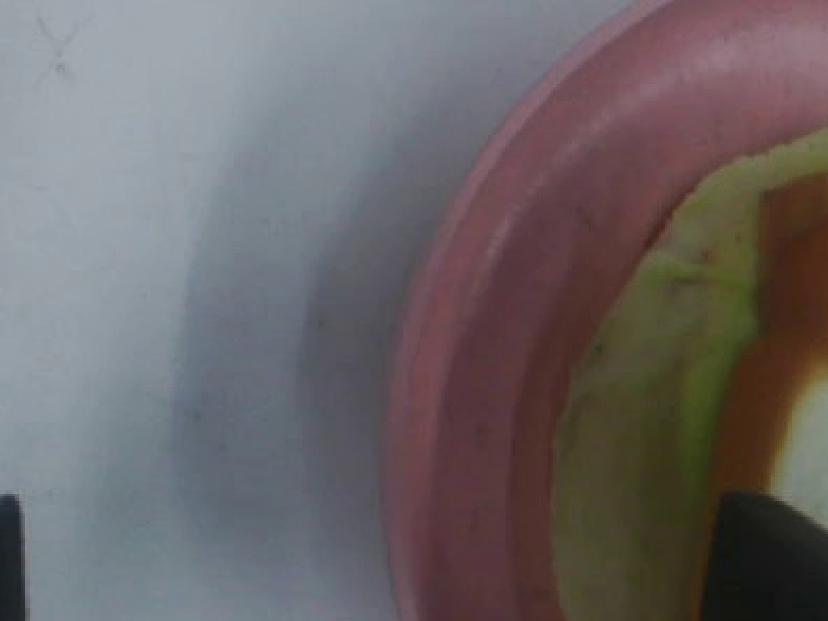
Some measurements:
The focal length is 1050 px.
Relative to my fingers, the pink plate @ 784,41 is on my right.
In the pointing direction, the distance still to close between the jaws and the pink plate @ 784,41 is 12.5 centimetres.
